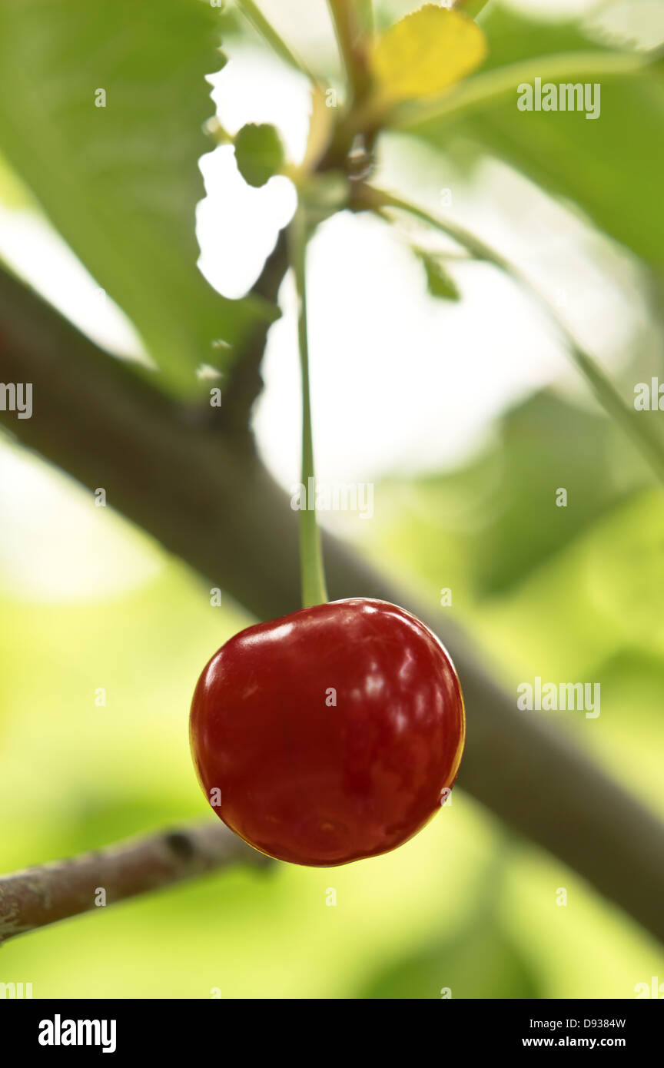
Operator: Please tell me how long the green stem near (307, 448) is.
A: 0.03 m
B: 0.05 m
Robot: A: 0.03 m
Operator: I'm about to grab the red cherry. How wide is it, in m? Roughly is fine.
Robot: 0.02 m
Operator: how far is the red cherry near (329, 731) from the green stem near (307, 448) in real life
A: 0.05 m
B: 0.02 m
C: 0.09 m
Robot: B: 0.02 m
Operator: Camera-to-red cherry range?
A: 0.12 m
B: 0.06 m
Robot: A: 0.12 m
